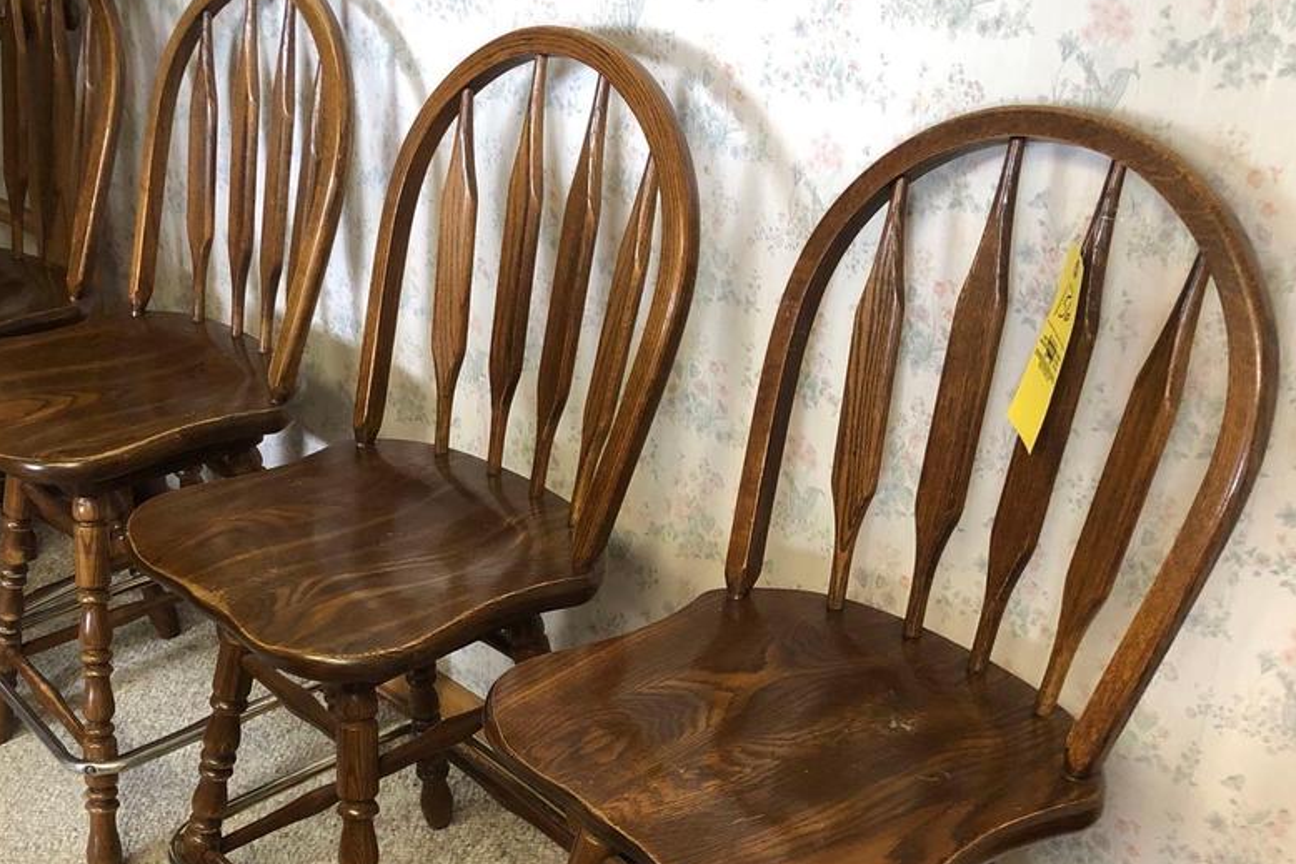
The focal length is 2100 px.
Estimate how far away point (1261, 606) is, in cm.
148.5
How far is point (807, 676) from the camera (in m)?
1.567
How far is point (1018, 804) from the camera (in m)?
1.423
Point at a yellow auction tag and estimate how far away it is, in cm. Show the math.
Location: (1048, 352)
Opposite edges: (1021, 446), (1080, 250)
Size in the image = √((1080 - 1021)² + (446 - 250)²) = 205 px
Actual size ≈ 14.4 cm
Distance from the camera = focal length · actual size / size in the image = 2100 · 14.4 / 205 = 147.5 cm
